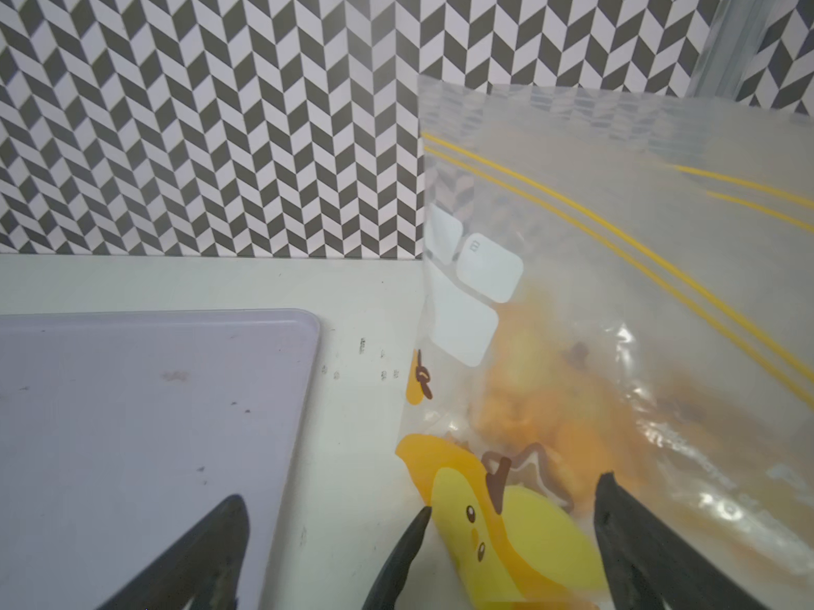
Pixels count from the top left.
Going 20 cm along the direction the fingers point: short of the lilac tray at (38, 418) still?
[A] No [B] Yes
[A]
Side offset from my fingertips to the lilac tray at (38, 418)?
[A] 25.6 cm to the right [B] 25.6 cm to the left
[B]
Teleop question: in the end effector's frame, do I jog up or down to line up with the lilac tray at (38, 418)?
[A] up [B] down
[B]
